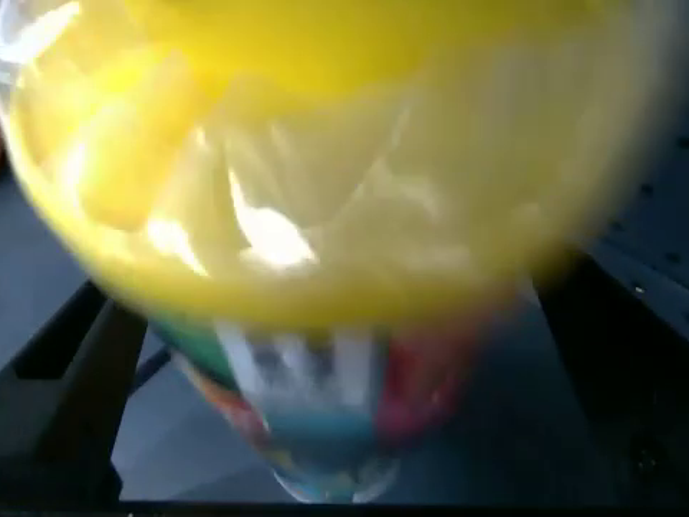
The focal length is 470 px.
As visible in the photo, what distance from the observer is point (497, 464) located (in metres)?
0.221

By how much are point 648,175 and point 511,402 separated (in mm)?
117

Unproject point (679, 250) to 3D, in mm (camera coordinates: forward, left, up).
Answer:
(217, -144, 3)

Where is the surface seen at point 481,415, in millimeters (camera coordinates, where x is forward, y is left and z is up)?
(232, -65, -75)

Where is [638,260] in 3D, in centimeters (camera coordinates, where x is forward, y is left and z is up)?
(23.3, -13.7, -0.1)

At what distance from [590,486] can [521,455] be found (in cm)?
2.9

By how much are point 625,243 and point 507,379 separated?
8.5 cm

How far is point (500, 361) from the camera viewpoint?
0.247m

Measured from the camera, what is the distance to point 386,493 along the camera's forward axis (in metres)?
0.212

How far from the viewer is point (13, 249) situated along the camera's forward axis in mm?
280

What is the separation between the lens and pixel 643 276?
235mm

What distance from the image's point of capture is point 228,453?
8.56 inches

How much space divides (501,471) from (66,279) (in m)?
0.254

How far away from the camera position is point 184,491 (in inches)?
8.16

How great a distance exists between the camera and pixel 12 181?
0.311 metres

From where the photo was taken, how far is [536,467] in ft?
0.726

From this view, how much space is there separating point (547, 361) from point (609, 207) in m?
0.080
